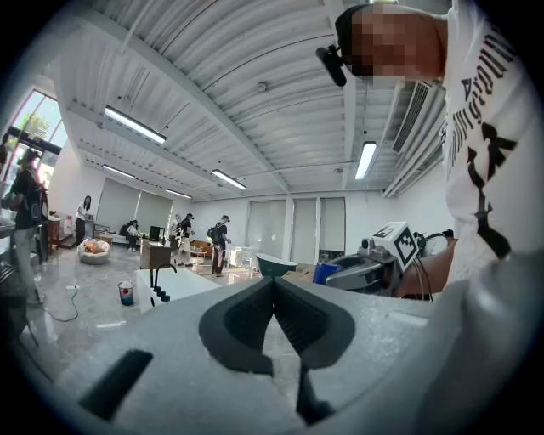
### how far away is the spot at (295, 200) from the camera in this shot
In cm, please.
442.3 centimeters.

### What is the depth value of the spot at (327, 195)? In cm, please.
I'd estimate 390.6 centimeters.

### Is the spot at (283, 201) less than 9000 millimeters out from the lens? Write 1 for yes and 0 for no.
1

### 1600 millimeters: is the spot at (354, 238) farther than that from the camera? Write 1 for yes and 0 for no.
1

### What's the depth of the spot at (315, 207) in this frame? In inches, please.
Around 161.4 inches.

